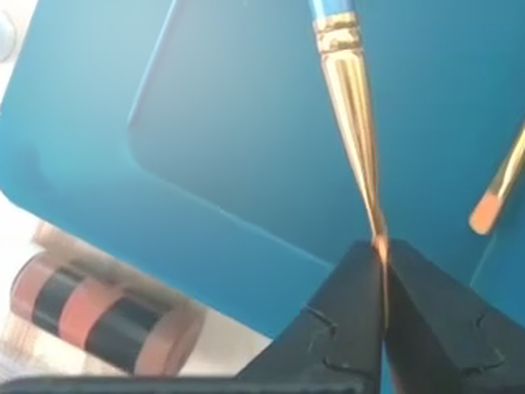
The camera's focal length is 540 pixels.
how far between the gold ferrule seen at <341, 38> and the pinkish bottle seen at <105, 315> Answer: 0.174 m
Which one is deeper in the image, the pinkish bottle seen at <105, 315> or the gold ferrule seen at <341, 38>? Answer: the pinkish bottle
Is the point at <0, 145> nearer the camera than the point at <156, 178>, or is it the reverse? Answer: the point at <0, 145>
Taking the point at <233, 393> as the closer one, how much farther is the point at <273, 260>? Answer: 0.193 m
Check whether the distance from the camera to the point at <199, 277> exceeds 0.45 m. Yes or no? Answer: no
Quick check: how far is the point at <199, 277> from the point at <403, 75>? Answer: 0.112 m
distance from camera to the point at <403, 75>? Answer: 0.213 m
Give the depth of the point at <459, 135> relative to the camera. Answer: 0.209 m
